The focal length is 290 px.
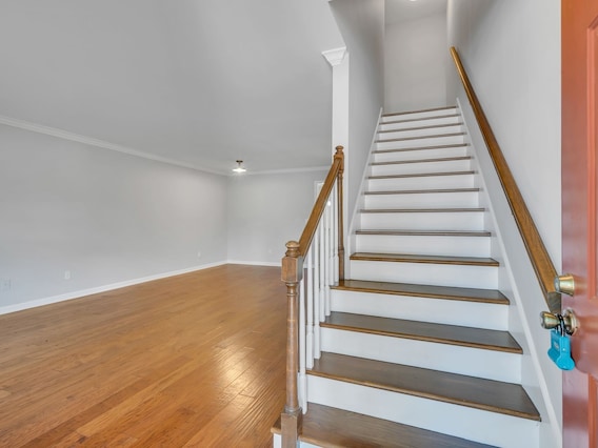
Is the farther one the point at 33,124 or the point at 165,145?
the point at 165,145

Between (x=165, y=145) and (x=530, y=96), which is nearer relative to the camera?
(x=530, y=96)

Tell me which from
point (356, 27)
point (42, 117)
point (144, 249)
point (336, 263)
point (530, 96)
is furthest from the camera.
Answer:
point (144, 249)

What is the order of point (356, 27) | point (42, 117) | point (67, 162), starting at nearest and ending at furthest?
point (356, 27) → point (42, 117) → point (67, 162)

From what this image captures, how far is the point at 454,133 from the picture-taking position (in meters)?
3.14

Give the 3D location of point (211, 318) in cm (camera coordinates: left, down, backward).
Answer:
(106, 114, -356)

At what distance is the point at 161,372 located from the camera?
2.30 m

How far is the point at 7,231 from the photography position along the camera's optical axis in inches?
149

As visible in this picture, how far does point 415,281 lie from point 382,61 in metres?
3.42

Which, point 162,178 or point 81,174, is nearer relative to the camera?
point 81,174

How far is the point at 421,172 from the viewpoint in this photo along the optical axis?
2866 mm

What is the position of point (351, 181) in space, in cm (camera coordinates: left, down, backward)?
(-43, -35, -239)

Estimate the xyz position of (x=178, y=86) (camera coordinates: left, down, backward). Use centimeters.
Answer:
(117, -133, -287)

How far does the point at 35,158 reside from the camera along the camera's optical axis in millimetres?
4031

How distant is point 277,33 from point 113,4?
40.1 inches

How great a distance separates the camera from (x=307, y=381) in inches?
61.7

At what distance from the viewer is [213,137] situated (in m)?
4.61

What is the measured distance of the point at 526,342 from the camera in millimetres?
1347

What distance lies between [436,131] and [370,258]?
2.07m

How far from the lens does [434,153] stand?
119 inches

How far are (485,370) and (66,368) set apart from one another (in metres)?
2.98

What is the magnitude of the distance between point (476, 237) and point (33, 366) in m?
3.61

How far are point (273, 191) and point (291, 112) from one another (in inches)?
154
